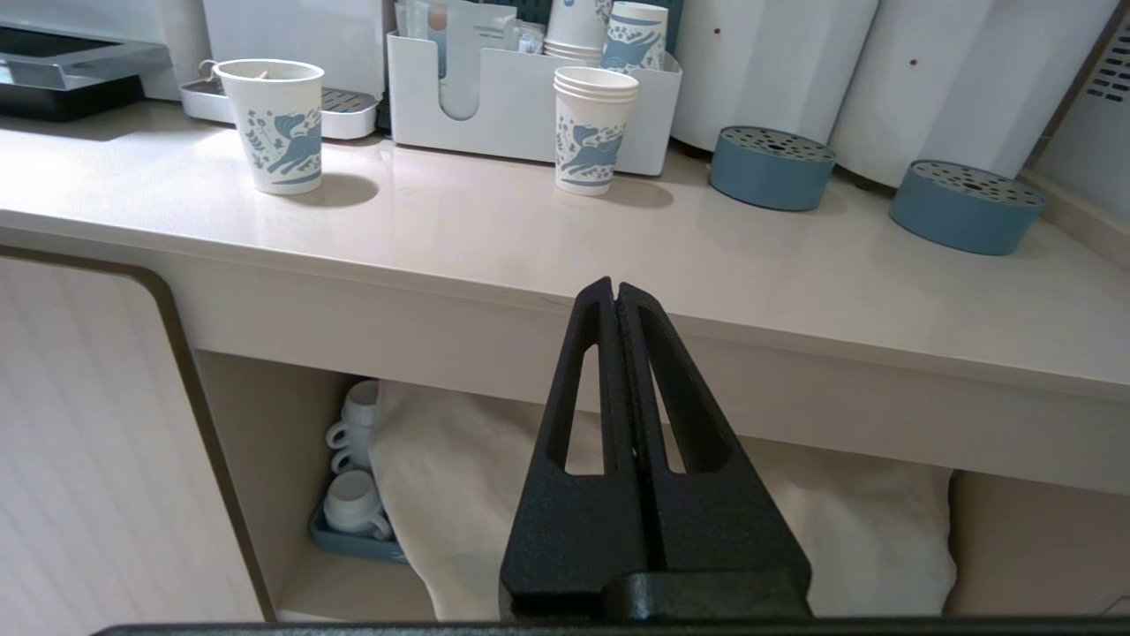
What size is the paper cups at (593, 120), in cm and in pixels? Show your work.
Physical size: about 11.3 cm
Endpoints: (588, 195), (597, 67)
Size in the image = sqrt((597 - 588)^2 + (195 - 67)^2) = 128 px
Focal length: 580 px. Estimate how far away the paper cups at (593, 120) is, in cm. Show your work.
Depth = focal length * physical size / size in the image = 580 * 11.3 / 128 = 51.2 cm
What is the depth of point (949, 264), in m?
0.509
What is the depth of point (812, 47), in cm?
58.7
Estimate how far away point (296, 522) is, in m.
0.693
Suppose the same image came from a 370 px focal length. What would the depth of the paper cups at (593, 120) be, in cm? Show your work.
Depth = focal length * physical size / size in the image = 370 * 11.3 / 128 = 32.7 cm
